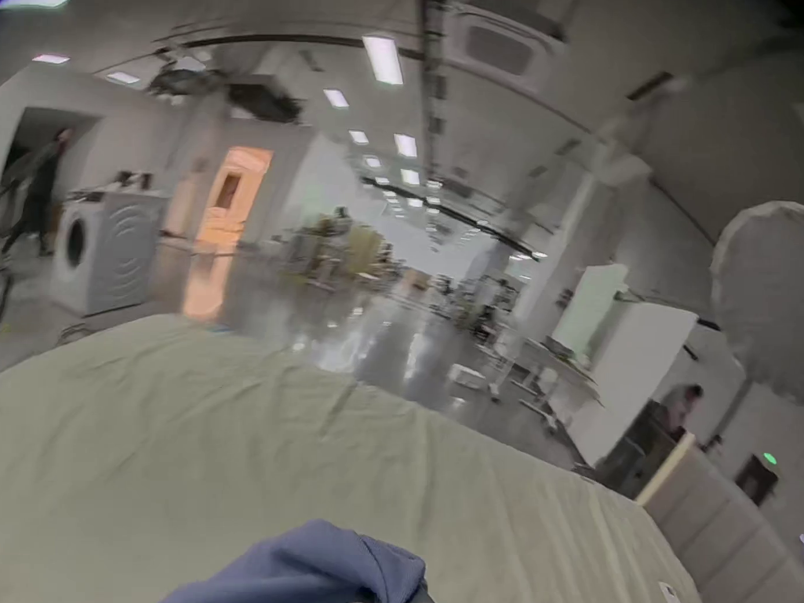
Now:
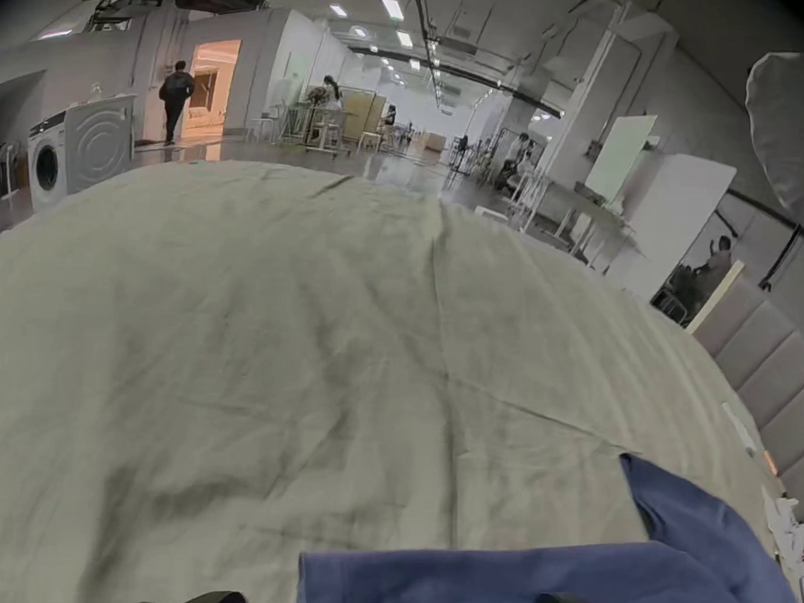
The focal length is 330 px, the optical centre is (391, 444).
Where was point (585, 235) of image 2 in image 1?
[552, 388]
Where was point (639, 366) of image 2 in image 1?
[575, 599]
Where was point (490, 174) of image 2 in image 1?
[468, 318]
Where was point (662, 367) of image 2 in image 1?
[598, 585]
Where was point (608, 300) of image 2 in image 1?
[561, 519]
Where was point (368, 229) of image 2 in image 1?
[372, 502]
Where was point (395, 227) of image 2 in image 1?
[392, 491]
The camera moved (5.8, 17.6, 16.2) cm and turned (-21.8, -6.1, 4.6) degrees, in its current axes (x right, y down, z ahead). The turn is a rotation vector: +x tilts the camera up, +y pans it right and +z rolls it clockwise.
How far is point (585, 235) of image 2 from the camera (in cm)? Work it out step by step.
Same point in image 1: (552, 388)
Lens distortion: too large to triangulate
Depth by eye: about 307.2 cm
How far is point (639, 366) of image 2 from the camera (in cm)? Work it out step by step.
Same point in image 1: (575, 599)
Lens distortion: too large to triangulate
Depth by eye: about 39.9 cm
